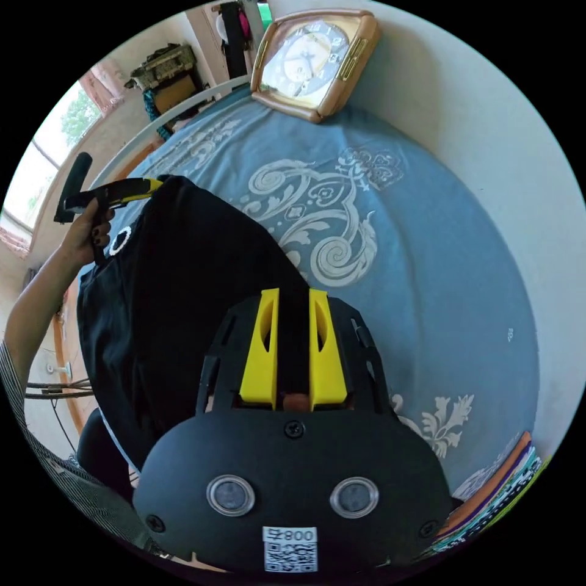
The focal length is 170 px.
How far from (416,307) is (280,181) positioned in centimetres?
30.1

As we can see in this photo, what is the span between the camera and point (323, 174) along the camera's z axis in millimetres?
257

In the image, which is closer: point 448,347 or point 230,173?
point 448,347

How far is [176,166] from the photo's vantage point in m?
0.319

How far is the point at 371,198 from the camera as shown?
0.778ft

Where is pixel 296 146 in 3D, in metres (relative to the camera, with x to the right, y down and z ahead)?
(-0.001, -0.323, 0.279)

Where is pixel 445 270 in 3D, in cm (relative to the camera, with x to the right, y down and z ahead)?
(23.0, -4.4, 20.4)

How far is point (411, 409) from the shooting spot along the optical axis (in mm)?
179

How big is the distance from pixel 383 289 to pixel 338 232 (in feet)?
0.338

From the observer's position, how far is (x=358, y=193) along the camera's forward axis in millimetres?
242

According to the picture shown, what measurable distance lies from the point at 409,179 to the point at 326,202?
0.597 feet

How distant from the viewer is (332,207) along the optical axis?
0.797ft

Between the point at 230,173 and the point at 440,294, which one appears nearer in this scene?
the point at 440,294

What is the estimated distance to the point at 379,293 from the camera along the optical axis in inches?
8.38

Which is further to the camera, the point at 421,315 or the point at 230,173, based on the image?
the point at 230,173

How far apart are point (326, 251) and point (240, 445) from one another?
230mm

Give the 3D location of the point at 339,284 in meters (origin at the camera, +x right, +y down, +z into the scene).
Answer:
(0.056, -0.018, 0.222)

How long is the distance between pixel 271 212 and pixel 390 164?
0.260 metres

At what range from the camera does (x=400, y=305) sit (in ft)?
0.676

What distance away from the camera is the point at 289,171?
0.876ft

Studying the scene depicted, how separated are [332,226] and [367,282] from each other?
0.096 metres
